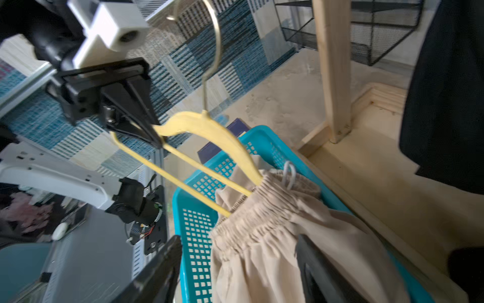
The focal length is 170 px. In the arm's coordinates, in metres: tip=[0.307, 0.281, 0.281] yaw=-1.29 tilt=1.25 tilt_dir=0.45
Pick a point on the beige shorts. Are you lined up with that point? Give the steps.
Beige shorts: pixel (274, 236)
Where the gripper would land if lowered straight down: (312, 293)
Offset right in the picture ≈ 0.001 m
Offset up in the picture ≈ 0.026 m
Picture right, in the arm's axes = (cos(yaw), sin(yaw)) = (cos(-1.29), sin(-1.29)) = (0.277, -0.961)
Picture up, in the arm's axes = (-sin(yaw), cos(yaw)) = (0.961, 0.277)
Move = offset right · picture right + offset up · picture up = 0.001 · (0.277, -0.961) + 0.026 · (0.961, 0.277) = (0.025, 0.006) m
Target = tip + move = (0.307, 0.281) + (0.025, 0.006) = (0.332, 0.287) m
Distance to move = √(0.025² + 0.006²) = 0.026 m
Lined up (within 0.02 m)? 0.026 ≥ 0.02, so no
